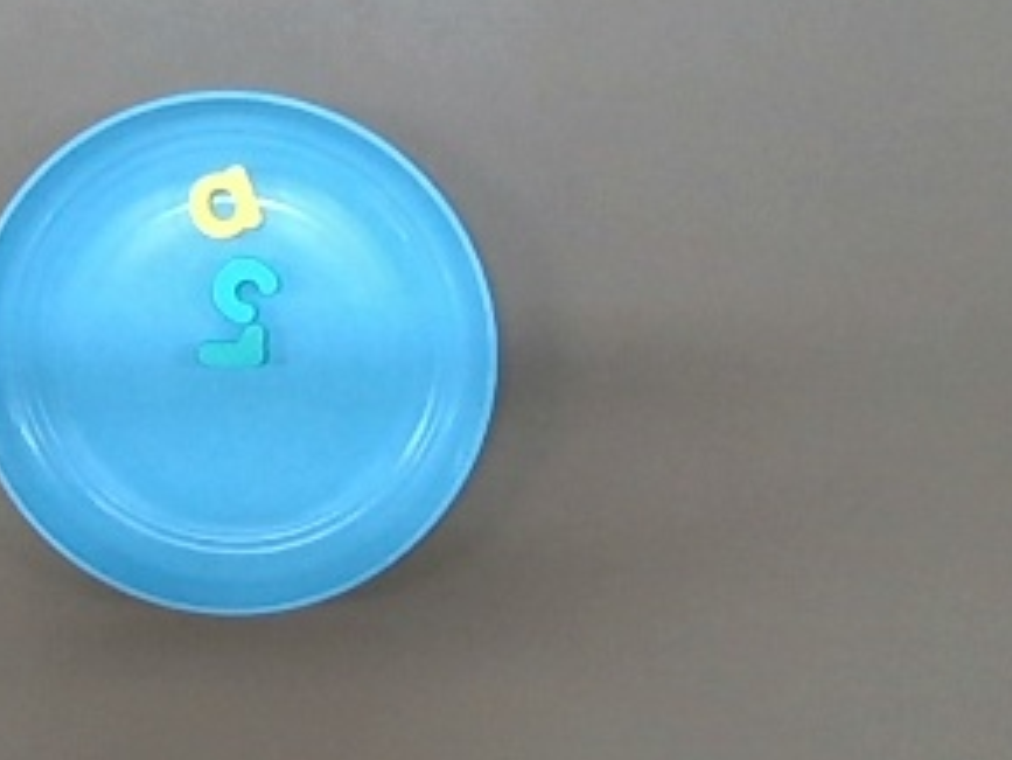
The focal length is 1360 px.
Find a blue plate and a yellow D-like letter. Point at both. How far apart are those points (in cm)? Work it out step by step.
Blue plate: at (197, 506), depth ≈ 53.1 cm
Yellow D-like letter: at (225, 201), depth ≈ 51.1 cm
Gap in the image plane ≈ 11.7 cm
Depth gap = 53.1 - 51.1 = 2.0 cm
Total distance = √(gap in the image plane² + depth gap²) = √(11.7² + 2.0²) = 11.9 cm
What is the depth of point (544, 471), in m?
0.537
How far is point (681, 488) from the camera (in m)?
0.538
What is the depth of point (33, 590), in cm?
54.9
